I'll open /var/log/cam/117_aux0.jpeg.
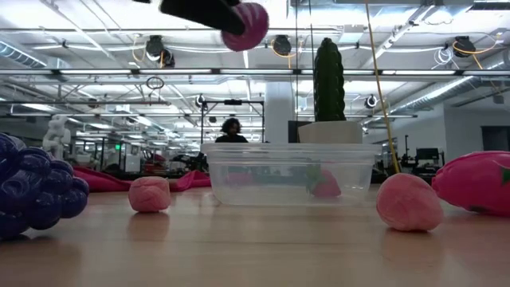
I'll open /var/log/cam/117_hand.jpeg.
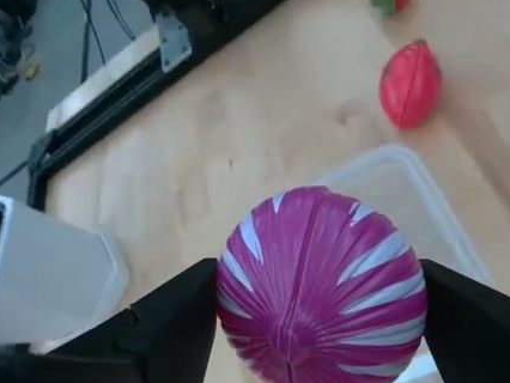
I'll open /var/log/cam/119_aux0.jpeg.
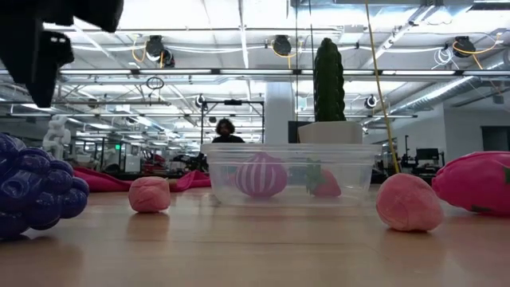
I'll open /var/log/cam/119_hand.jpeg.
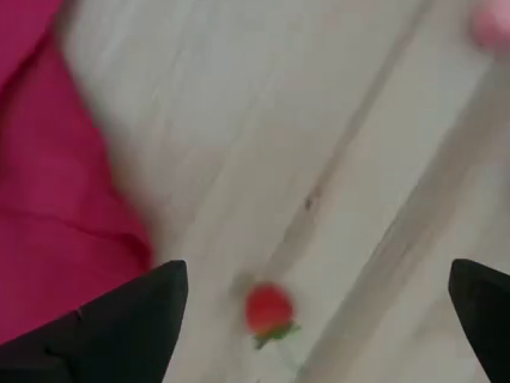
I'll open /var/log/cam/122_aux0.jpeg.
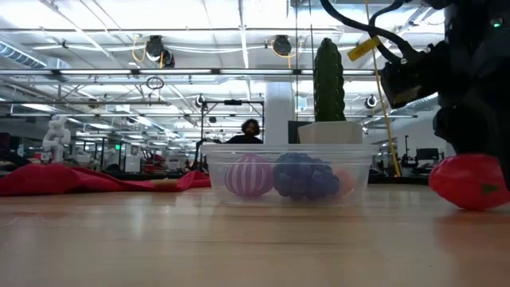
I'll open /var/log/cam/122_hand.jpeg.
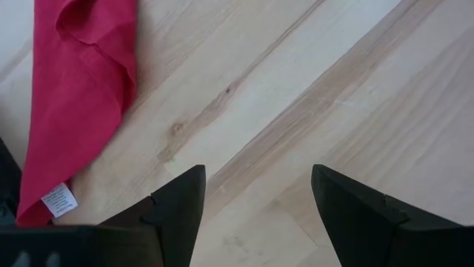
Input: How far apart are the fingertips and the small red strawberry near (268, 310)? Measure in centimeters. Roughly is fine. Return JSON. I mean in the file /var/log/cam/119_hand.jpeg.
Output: {"result_cm": 10}
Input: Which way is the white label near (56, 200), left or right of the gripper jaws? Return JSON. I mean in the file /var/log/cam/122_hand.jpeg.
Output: {"result": "left"}
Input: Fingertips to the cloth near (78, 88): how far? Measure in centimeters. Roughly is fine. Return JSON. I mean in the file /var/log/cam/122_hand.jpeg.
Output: {"result_cm": 21}
